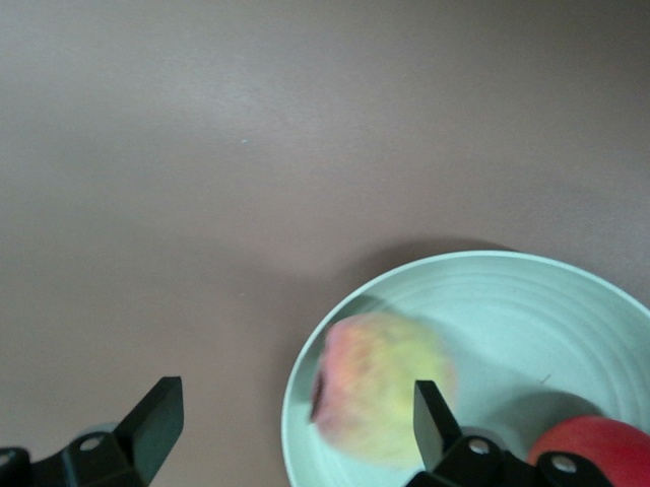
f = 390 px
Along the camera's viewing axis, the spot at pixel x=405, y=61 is 22.2 centimetres out.
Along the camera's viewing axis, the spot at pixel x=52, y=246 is 28.1 centimetres out.
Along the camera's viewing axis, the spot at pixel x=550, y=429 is 22.2 centimetres out.
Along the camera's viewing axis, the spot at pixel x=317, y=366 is 23.5 centimetres out.
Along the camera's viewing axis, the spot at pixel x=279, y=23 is 23.2 centimetres out.
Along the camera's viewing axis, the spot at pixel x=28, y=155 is 27.6 centimetres out.
